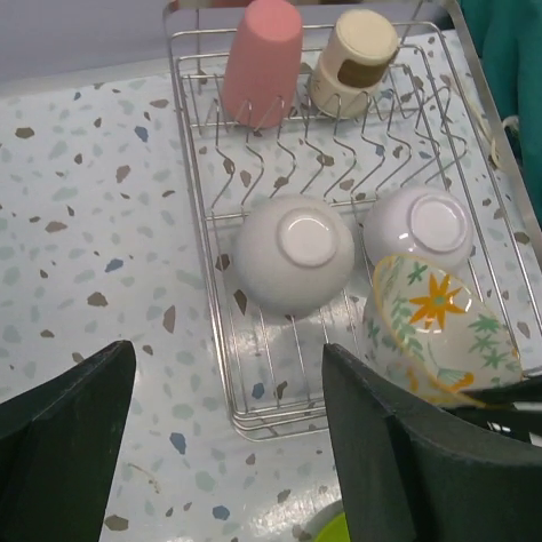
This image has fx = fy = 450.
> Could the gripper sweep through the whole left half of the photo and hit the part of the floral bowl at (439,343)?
no
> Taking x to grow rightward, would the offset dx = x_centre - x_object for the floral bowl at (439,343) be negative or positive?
negative
